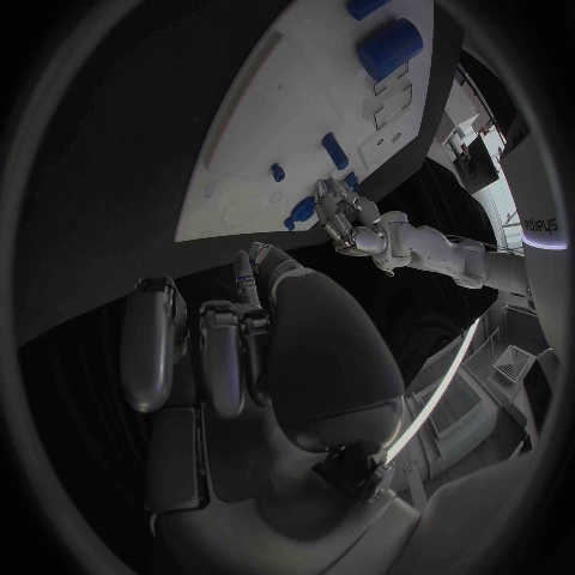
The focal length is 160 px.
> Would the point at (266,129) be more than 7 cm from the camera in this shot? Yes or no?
yes
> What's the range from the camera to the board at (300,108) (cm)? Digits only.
10.8
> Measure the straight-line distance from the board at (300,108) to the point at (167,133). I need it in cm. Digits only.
11.1
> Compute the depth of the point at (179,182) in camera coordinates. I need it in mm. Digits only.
128
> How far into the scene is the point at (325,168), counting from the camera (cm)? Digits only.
22.6
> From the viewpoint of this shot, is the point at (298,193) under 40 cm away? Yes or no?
yes
